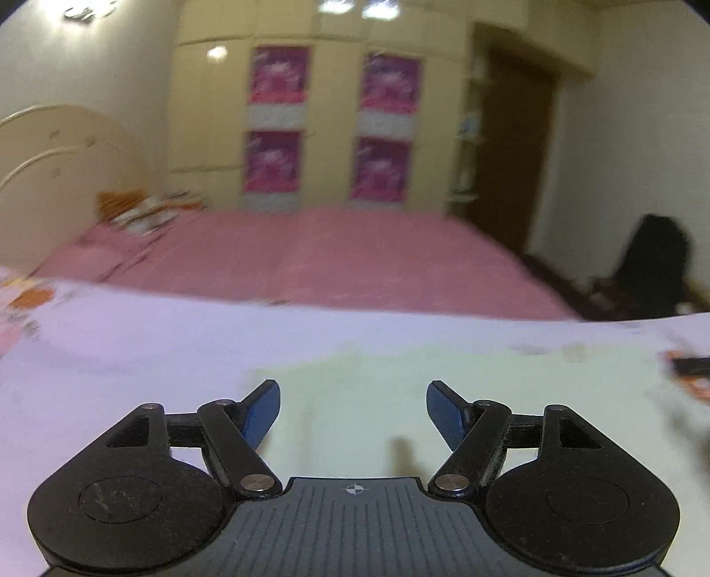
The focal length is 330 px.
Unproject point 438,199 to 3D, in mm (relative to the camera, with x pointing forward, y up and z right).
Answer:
(2293, 802, 599)

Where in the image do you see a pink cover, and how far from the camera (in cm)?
(310, 262), 93.4 cm

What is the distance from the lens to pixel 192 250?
1.066 metres

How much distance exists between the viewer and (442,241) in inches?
53.07

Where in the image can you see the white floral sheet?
(111, 355)

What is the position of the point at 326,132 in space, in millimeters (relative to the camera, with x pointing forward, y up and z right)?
(1979, 1168, -193)

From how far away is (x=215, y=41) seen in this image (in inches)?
60.51

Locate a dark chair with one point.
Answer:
(652, 266)

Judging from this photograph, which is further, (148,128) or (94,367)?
(148,128)

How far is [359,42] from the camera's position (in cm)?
165.2

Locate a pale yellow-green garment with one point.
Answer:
(399, 391)

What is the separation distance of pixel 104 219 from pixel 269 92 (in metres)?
1.309

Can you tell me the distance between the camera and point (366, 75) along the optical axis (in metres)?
1.783

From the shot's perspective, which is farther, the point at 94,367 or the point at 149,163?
the point at 149,163

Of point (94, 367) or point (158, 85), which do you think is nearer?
point (94, 367)

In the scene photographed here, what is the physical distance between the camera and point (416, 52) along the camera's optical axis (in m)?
1.705

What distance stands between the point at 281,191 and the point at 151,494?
2308mm

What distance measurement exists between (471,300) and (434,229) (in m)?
0.722

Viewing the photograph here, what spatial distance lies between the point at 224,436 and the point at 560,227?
11.245 ft

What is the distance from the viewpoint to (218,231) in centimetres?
128.0

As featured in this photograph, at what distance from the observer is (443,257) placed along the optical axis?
1.157 meters

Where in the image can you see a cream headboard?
(53, 177)
